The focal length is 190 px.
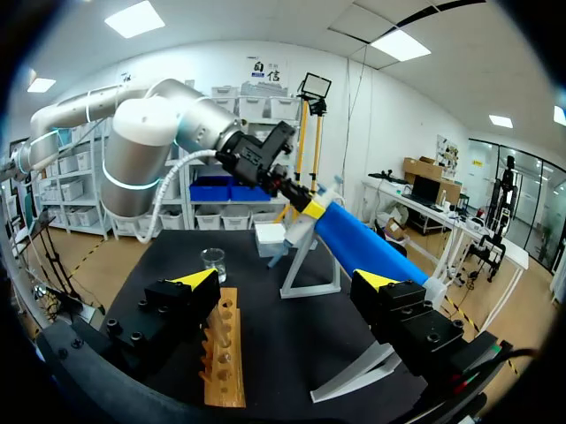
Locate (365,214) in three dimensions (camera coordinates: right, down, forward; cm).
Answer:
(130.2, 13.2, 289.0)

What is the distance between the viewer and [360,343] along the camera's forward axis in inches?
11.72

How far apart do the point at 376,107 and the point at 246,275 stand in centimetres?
300.7

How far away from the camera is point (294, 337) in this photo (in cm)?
32.3

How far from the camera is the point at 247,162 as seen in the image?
0.27 metres

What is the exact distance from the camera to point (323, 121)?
2328 millimetres

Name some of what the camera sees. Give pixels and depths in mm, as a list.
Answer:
- wooden rack [223,353]: 202 mm

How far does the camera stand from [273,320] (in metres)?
0.37

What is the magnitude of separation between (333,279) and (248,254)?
0.30m

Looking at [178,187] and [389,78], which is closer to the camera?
[178,187]

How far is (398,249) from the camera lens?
1426 millimetres

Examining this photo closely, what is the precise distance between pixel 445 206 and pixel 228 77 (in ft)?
9.49

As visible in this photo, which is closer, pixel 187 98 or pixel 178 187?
pixel 187 98

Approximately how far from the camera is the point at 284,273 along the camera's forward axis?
0.54 metres

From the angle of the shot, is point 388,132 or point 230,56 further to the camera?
point 388,132

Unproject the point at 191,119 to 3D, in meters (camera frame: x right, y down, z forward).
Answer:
(-0.144, -0.130, 0.233)

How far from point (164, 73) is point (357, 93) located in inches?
108.98

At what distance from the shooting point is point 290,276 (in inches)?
16.89
